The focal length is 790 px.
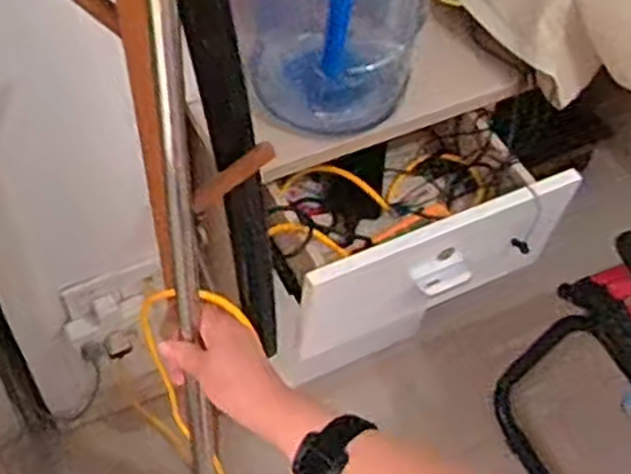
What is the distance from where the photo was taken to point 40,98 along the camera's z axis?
870mm

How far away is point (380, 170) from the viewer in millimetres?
1119

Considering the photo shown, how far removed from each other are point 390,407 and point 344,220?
622 millimetres

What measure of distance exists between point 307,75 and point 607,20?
36.2 cm

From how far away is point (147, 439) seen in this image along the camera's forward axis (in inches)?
57.14

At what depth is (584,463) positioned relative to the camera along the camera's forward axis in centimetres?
145.3

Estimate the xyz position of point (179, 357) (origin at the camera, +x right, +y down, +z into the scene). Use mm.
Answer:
(-109, 95, 627)

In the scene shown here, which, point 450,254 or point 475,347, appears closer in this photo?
point 450,254

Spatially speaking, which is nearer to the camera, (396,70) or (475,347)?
(396,70)

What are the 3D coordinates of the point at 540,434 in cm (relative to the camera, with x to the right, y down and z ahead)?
(40.7, 35.9, 148.6)

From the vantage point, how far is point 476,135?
1.065m

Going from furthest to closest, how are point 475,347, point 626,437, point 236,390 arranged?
1. point 475,347
2. point 626,437
3. point 236,390

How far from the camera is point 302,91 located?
93.4cm

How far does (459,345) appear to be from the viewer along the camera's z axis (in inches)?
61.93

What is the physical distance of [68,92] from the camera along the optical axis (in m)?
0.887

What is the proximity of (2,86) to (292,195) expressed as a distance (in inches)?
16.58

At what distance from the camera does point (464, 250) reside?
1033 mm

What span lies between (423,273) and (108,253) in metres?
0.457

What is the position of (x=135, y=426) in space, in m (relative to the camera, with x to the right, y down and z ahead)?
(-0.332, 0.347, 1.444)

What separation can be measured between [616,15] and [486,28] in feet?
0.509

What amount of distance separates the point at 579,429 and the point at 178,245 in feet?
3.524

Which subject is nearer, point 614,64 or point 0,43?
point 0,43

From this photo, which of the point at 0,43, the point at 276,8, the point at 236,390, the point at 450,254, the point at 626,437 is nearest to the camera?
the point at 236,390
